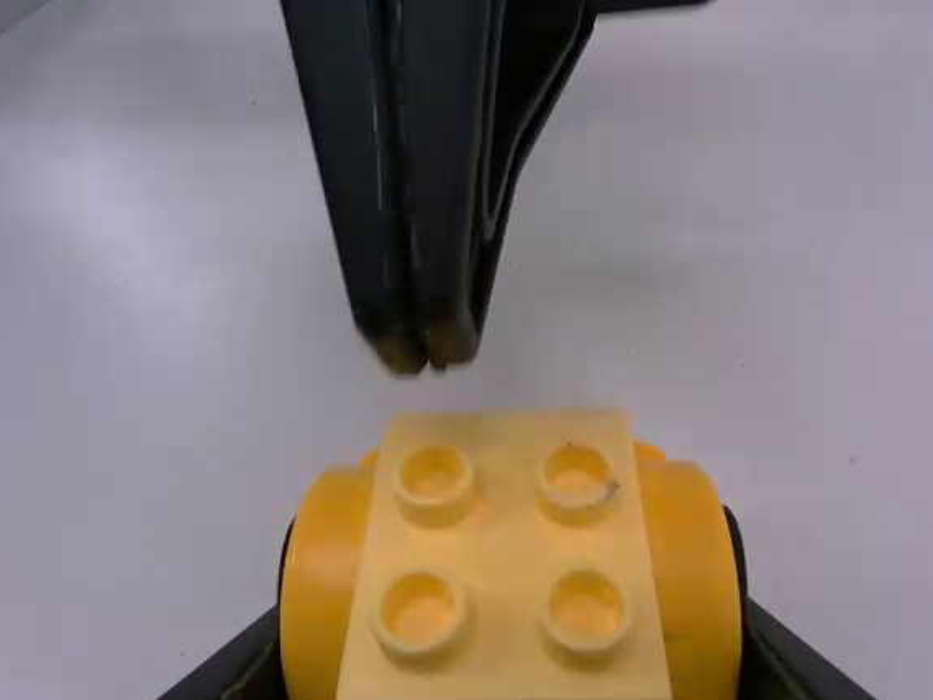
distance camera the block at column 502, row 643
65 mm
